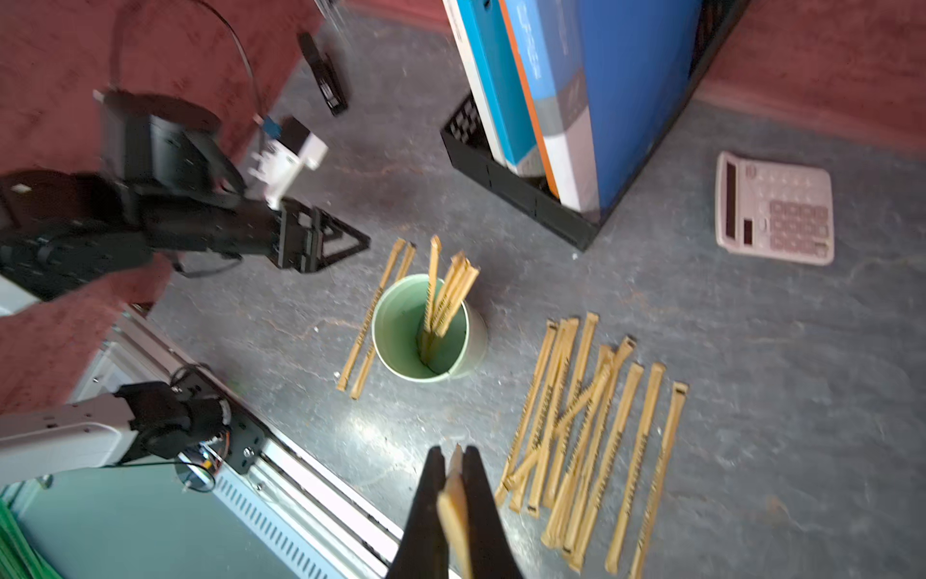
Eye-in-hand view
object width the pink calculator: 14.6 centimetres
